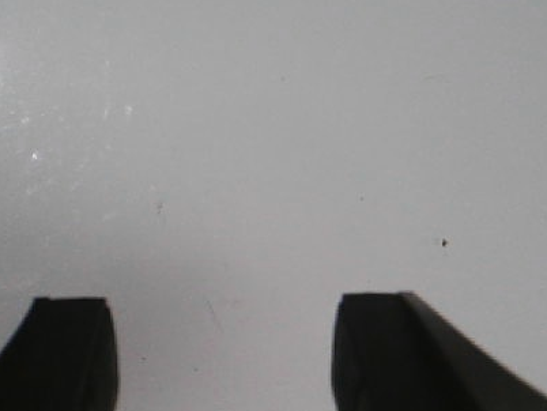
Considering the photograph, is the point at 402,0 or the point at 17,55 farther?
the point at 402,0

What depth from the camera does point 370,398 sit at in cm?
9.3

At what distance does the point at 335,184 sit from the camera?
14.31 inches

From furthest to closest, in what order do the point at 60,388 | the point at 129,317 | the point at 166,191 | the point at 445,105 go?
1. the point at 445,105
2. the point at 166,191
3. the point at 129,317
4. the point at 60,388

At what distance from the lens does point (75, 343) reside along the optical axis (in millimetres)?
97

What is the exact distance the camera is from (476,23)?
1.371 feet

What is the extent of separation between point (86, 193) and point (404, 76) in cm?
19.4

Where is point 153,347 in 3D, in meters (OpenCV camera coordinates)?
(-0.057, 0.067, 0.317)

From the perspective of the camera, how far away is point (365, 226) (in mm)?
358

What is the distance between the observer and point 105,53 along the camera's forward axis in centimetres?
36.4

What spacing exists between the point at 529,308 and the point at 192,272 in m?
0.172

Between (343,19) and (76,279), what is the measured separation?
0.217m

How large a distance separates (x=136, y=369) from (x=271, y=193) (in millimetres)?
112

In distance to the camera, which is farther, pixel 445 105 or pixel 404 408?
pixel 445 105

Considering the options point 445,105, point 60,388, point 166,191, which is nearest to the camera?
point 60,388

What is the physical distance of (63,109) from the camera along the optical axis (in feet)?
1.142

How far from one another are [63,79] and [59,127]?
29 millimetres

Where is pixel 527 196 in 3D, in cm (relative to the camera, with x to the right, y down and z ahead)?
(13.7, -0.5, 38.3)

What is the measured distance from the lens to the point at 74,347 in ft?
0.315

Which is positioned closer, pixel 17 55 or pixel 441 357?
pixel 441 357

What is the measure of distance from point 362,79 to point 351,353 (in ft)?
0.999

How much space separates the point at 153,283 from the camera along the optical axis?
1.071 ft

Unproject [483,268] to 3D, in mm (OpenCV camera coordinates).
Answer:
(108, 32, 363)
